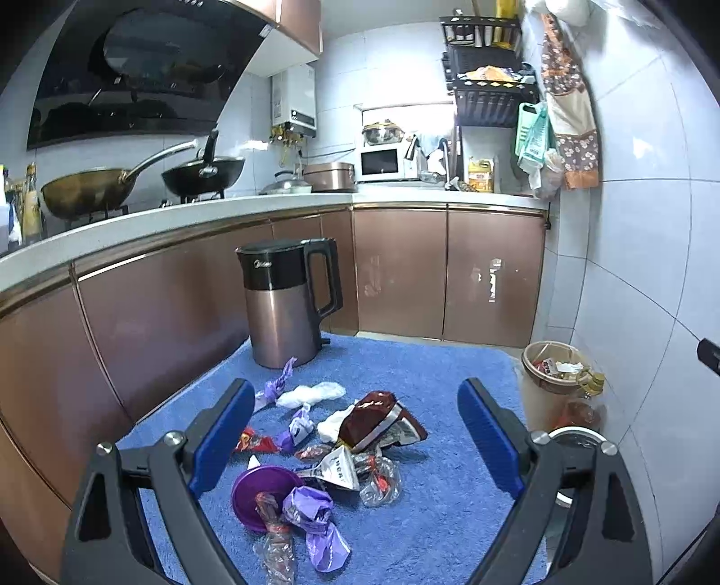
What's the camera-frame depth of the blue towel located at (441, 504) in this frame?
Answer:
approx. 238 mm
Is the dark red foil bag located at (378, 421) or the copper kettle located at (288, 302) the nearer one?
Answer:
the dark red foil bag
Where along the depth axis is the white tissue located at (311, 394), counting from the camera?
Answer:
approx. 413 mm
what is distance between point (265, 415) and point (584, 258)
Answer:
approx. 1158 mm
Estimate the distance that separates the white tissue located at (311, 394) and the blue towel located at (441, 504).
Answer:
approx. 255 mm
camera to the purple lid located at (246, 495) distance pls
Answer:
approx. 204 mm
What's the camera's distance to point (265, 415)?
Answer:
approx. 400 mm
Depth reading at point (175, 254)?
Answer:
approx. 472 mm
